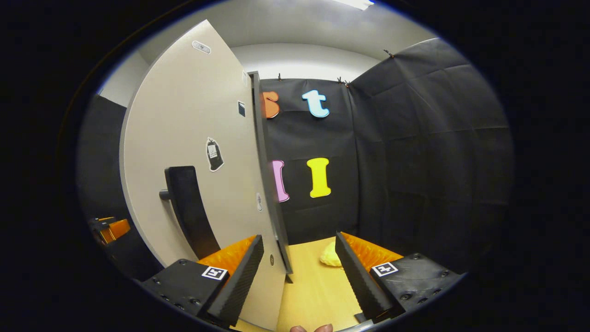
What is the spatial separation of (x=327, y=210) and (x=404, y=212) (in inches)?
18.48

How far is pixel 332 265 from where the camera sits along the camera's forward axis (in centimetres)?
46.6

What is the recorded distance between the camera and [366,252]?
0.286 ft

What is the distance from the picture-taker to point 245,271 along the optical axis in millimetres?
76

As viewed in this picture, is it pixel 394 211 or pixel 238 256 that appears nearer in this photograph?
pixel 238 256

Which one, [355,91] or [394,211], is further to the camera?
[355,91]

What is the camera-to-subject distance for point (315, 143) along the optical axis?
86.8 centimetres

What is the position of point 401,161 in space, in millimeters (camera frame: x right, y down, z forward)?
(535, -46, 611)

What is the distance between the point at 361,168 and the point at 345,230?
0.497 meters

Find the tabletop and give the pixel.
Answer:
(313,286)

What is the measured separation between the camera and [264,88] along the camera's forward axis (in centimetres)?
81.1

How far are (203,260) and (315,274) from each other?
22.28 inches

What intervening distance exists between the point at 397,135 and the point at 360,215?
2.075ft

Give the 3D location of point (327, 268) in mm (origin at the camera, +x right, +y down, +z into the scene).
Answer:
(131, 465, 472)

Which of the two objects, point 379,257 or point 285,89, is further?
point 285,89

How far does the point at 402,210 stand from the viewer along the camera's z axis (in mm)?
599

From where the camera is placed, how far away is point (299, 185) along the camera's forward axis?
0.854 m

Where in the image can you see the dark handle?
[189,209]

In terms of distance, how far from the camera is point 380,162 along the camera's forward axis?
753 millimetres
